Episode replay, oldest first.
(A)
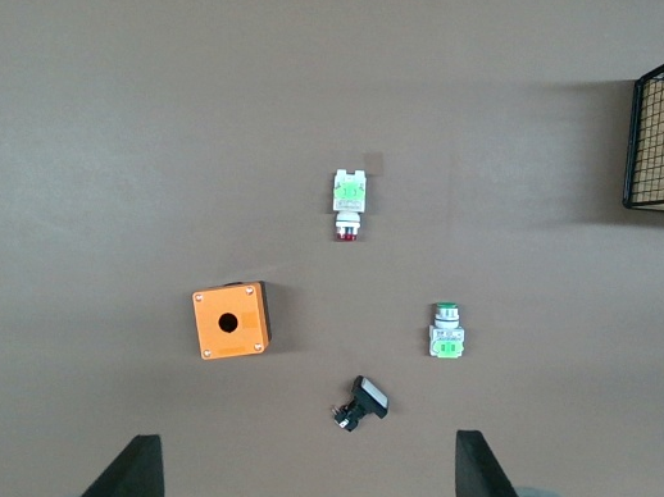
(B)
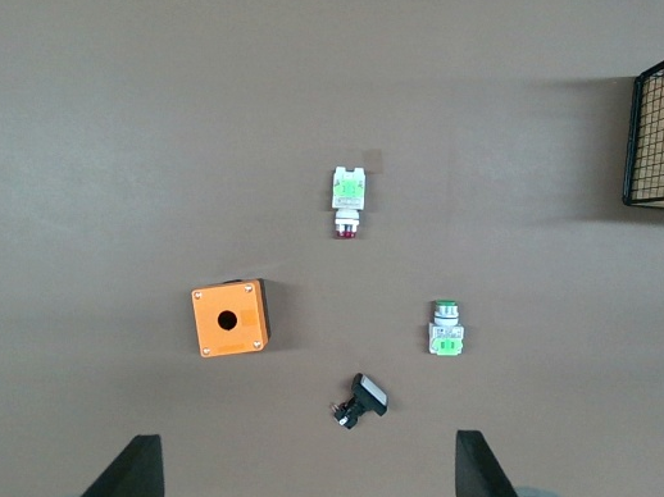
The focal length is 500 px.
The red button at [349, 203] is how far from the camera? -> roughly 58.4 centimetres
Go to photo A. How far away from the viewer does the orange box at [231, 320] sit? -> roughly 56.4 centimetres
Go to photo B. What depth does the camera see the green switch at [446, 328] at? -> roughly 58.4 centimetres
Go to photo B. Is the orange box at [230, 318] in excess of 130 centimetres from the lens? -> no
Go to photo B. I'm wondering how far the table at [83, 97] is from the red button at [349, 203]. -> roughly 35.0 centimetres
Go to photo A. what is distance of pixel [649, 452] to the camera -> roughly 60.7 centimetres
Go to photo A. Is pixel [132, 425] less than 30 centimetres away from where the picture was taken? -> no
